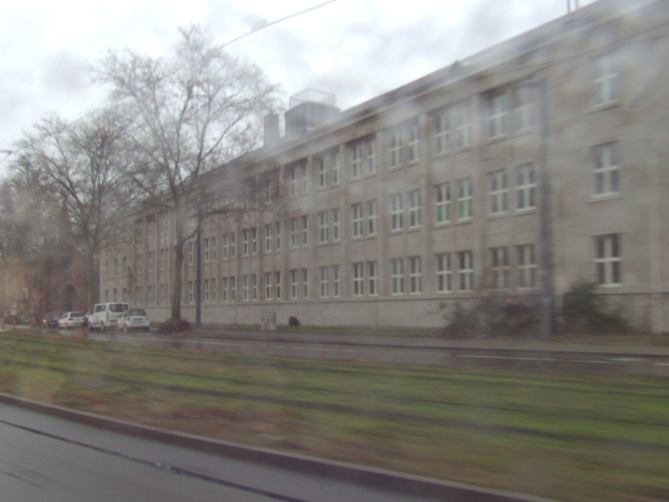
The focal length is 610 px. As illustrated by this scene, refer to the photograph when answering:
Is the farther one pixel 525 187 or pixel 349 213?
pixel 349 213

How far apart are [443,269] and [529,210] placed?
1041 cm

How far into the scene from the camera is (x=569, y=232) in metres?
26.7

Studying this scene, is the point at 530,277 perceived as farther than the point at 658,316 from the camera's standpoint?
Yes

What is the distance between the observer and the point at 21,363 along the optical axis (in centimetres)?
1423

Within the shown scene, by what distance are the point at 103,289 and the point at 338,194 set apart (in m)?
46.0

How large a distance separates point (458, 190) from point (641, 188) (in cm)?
903

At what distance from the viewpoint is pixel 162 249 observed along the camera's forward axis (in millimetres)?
60398

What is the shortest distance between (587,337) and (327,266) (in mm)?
19786

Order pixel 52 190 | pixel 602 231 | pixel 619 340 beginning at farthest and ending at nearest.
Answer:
pixel 52 190
pixel 602 231
pixel 619 340

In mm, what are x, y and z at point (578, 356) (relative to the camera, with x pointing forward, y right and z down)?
(18432, 6933, 2988)

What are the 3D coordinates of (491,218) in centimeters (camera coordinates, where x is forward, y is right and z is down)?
(3001, 724, -142)

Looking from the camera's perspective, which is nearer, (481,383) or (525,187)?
(481,383)

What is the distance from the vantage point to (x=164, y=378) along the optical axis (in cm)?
1120

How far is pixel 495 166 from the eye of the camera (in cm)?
3002

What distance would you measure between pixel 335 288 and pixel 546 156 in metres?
15.8

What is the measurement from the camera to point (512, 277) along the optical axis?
2886cm

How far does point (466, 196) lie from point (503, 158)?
2.57m

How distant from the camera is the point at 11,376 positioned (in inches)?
444

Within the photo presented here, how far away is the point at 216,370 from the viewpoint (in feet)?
42.3

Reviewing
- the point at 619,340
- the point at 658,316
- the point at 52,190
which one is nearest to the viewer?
the point at 619,340

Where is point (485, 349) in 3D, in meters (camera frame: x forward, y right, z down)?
(19.79, 4.70, 3.03)

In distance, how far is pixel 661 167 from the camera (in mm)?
24094
